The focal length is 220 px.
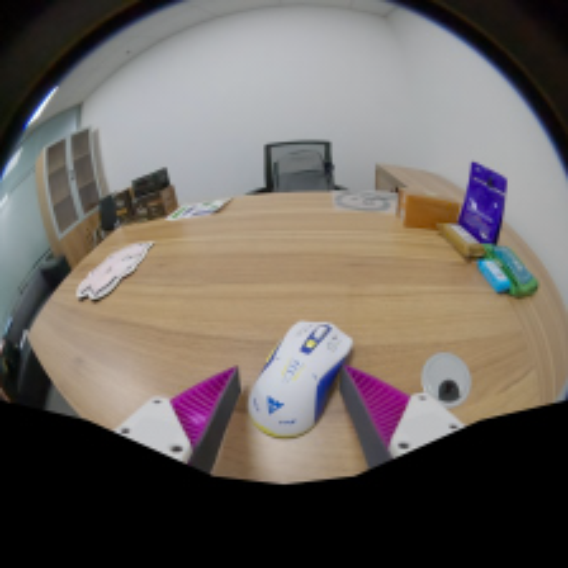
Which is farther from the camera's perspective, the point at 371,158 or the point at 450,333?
the point at 371,158

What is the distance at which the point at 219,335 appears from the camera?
0.813ft

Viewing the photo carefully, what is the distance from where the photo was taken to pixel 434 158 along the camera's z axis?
1.069 metres

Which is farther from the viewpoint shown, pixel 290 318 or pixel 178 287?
pixel 178 287

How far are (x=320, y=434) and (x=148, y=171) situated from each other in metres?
2.484

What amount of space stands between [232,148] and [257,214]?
1447 mm

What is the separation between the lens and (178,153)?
1617 mm

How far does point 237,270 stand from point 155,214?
53.3 centimetres

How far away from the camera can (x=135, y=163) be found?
1676 millimetres

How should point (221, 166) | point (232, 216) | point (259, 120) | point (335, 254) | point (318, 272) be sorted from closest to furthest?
point (318, 272) < point (335, 254) < point (232, 216) < point (259, 120) < point (221, 166)

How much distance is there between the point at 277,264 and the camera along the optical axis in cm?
35.2

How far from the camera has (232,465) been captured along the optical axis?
0.131m

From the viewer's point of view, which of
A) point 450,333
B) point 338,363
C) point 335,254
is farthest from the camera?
point 335,254

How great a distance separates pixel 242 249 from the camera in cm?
40.5

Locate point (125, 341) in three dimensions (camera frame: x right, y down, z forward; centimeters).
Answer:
(-22.5, 8.1, 24.5)

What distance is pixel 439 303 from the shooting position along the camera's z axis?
0.248 meters

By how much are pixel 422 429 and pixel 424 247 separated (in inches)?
15.32

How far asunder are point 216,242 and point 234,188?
1569 millimetres

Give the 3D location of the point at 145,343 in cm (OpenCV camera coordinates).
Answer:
(-18.2, 7.9, 24.2)

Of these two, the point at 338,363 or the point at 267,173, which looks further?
the point at 267,173

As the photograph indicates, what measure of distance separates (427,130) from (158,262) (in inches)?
71.12

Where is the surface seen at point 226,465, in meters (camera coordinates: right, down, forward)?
(-0.048, 0.151, 0.131)

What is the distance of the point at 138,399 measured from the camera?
0.582 ft
